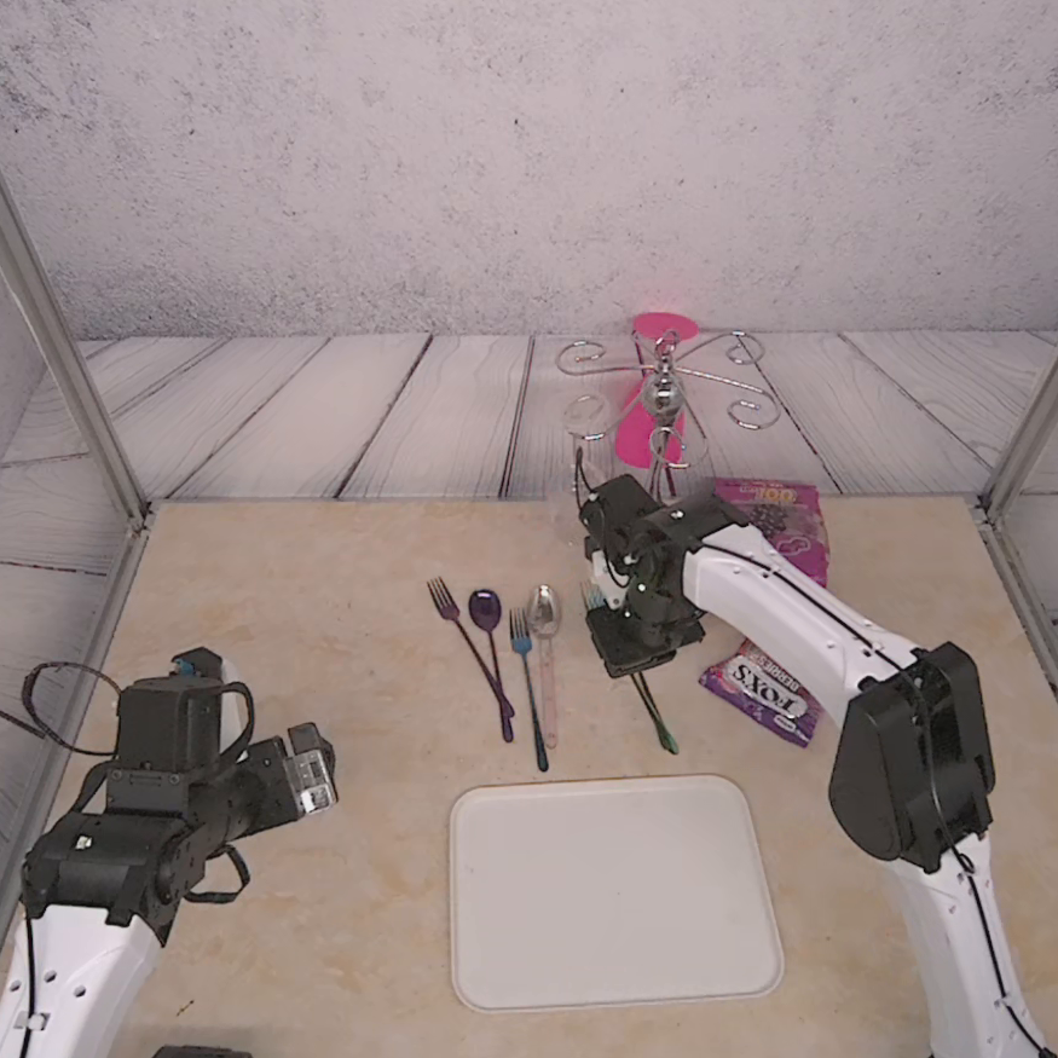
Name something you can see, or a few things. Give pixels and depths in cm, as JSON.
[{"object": "silver spoon pink handle", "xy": [543, 611], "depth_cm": 109.3}, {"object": "blue fork", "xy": [520, 620], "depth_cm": 110.0}, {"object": "purple spoon dark handle", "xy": [485, 606], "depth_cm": 110.9}, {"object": "purple fork", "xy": [440, 594], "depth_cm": 112.9}]
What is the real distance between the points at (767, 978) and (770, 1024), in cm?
3.8
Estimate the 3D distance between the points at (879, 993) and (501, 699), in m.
0.468
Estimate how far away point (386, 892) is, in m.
0.893
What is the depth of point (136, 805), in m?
0.570
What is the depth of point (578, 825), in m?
0.927
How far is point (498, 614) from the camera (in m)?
1.111
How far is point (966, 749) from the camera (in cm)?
59.2
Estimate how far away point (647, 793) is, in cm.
95.2
